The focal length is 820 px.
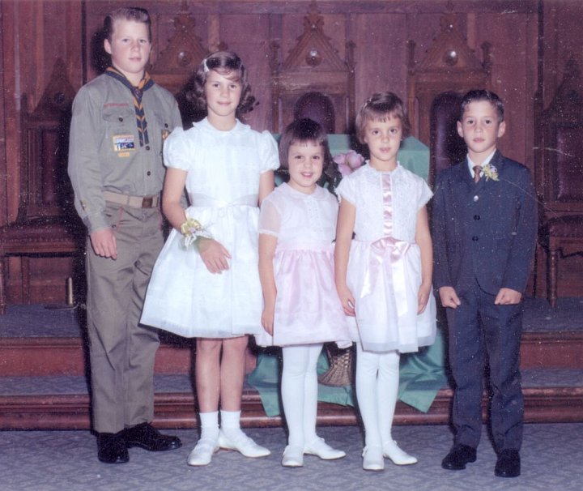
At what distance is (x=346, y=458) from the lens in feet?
9.82

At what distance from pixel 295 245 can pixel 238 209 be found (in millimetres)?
238

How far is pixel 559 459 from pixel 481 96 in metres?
1.33

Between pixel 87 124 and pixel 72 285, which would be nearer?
pixel 87 124

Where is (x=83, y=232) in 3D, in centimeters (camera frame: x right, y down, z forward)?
(-128, -8, 505)

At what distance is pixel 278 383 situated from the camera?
3.52 meters

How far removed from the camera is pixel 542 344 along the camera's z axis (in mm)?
3795

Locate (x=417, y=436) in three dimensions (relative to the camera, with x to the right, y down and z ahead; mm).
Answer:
(507, 768, 3297)

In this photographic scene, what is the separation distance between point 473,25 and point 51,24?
9.44ft

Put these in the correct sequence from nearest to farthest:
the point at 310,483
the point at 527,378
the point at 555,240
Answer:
the point at 310,483 → the point at 527,378 → the point at 555,240

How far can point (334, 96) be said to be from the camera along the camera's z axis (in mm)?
5746

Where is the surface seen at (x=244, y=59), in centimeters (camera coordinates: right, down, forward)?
(-33, -130, 574)

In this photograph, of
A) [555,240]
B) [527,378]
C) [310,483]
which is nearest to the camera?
[310,483]

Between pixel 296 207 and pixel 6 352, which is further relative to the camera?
pixel 6 352

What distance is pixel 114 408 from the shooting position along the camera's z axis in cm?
297

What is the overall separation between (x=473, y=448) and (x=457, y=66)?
3439 millimetres

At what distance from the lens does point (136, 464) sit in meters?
2.94

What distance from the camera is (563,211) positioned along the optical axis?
544 cm

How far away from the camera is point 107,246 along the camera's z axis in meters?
2.85

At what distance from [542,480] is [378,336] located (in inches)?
28.5

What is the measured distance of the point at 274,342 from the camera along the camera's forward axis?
9.21 ft

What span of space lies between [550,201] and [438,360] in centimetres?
230
